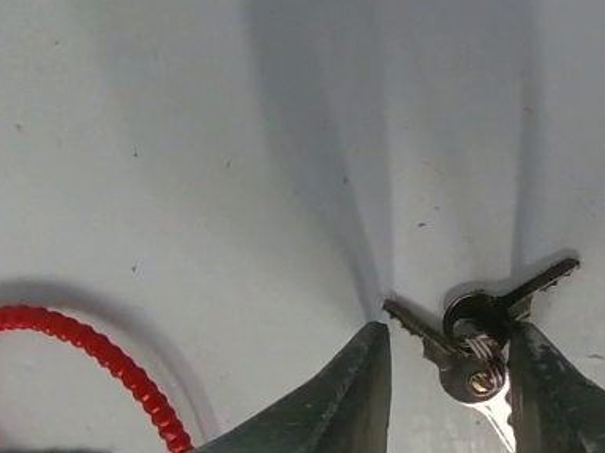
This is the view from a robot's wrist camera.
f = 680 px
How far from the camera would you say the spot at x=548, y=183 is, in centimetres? Around 12.6 cm.
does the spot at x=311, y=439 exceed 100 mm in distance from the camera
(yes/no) No.
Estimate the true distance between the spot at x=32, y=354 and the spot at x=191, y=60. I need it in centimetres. About 8.5 cm apart.
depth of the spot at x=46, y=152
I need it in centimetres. Somewhere near 15.1 cm.
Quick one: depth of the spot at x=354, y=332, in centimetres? Around 15.2 cm.
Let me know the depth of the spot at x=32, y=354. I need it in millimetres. Estimated at 176 mm.
